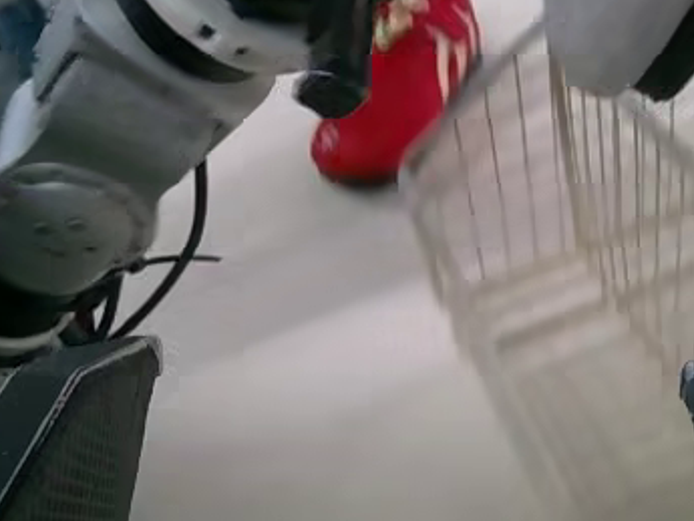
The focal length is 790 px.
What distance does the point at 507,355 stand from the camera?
0.342 metres

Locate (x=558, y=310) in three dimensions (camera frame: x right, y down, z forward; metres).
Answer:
(0.094, 0.023, 0.350)

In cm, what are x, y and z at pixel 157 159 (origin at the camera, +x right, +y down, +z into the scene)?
(-5.7, -3.0, 24.7)

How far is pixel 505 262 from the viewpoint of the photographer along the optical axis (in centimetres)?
38.1

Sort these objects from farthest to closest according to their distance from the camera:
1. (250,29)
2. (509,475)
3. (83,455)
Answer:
(509,475)
(250,29)
(83,455)

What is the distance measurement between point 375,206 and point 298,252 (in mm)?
50

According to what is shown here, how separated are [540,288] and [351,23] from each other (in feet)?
0.723

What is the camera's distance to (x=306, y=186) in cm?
48.7

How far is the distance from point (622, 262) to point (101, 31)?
0.801ft

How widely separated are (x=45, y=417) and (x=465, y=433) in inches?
10.50

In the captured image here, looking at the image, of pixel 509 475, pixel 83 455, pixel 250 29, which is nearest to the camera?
pixel 83 455

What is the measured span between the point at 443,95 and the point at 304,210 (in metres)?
0.109

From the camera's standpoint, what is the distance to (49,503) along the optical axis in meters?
0.067

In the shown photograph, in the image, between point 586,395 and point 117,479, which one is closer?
point 117,479

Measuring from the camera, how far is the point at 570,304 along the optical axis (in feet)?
1.150

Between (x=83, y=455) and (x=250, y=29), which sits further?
(x=250, y=29)

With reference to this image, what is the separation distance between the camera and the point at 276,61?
20.2 cm

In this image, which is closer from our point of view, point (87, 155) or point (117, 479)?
point (117, 479)

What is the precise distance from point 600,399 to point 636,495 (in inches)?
1.81

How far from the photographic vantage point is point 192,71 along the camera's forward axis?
0.223 metres

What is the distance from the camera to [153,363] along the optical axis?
10.3 centimetres

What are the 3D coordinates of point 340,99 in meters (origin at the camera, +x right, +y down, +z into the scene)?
(-0.001, -0.033, 0.168)

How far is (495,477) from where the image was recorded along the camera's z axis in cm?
30.0
